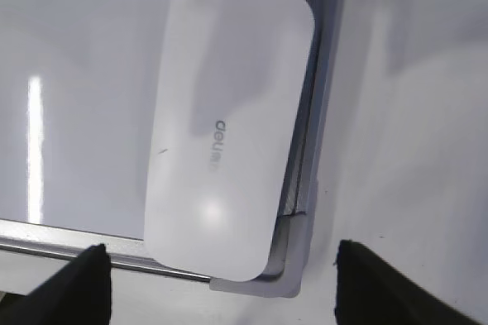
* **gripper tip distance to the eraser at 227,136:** 6.9 centimeters
